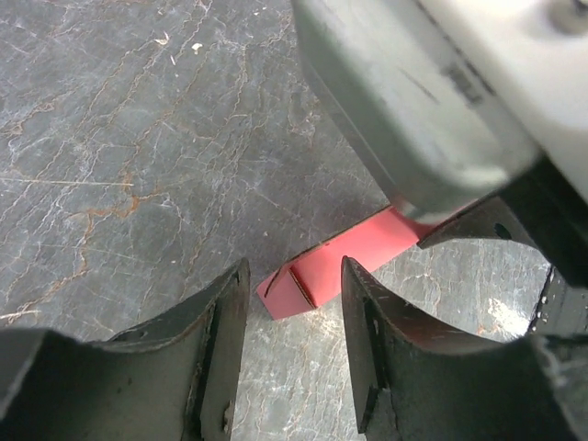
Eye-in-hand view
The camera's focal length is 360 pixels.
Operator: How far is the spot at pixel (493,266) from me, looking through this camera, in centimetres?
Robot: 30.2
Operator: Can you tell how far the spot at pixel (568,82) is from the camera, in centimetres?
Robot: 3.6
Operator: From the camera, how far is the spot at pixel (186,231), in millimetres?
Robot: 234
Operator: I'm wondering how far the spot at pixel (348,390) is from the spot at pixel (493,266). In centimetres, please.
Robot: 16.4
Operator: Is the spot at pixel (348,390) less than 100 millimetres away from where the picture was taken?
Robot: No
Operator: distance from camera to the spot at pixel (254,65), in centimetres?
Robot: 28.6
